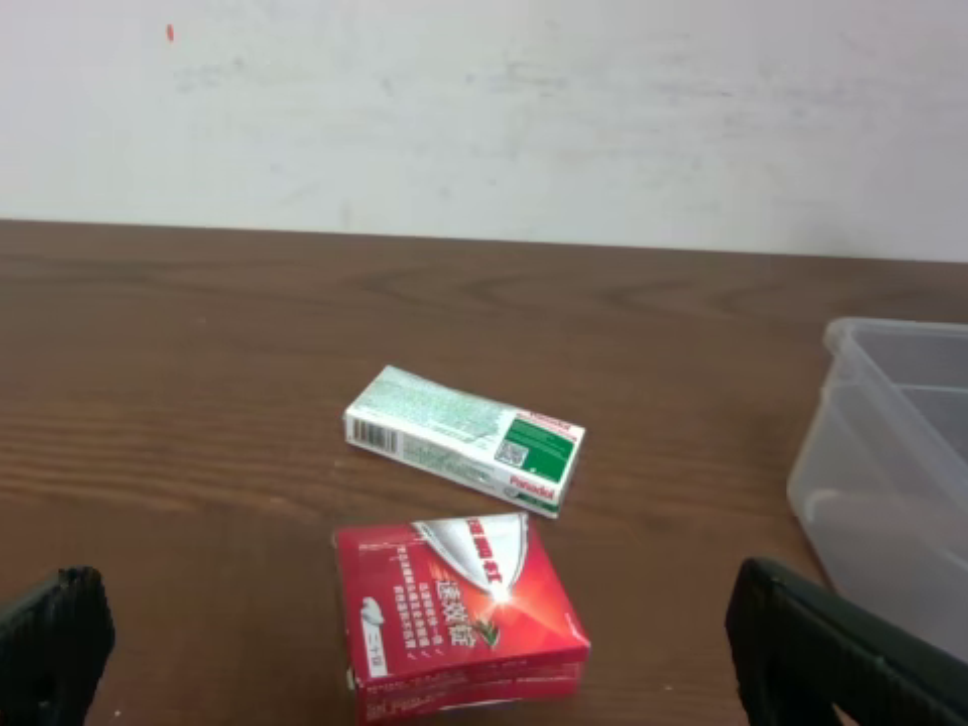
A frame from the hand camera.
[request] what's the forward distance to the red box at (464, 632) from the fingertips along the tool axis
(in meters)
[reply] about 0.096m
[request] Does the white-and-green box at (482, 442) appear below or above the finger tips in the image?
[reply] above
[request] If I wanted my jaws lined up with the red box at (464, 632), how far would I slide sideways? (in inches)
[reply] 0.9in right
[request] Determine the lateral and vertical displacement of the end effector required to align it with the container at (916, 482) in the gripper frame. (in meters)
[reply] 0.188m right, then 0.071m down
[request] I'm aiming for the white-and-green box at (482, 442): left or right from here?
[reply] right
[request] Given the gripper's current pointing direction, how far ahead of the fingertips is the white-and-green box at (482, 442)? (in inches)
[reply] about 8.2in
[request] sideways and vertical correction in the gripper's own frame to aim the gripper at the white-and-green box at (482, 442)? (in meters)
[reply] 0.040m right, then 0.110m down
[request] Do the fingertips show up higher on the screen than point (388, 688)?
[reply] yes
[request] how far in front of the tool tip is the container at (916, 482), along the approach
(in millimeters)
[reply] about 123mm
